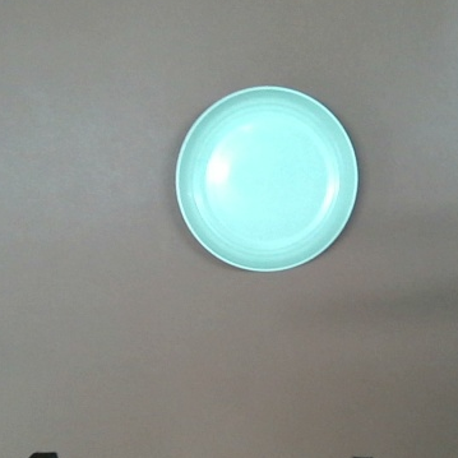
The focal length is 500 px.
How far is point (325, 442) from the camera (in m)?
0.632
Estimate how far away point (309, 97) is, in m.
0.521
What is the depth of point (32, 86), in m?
0.555
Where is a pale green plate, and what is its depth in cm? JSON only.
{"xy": [267, 162], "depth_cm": 55.9}
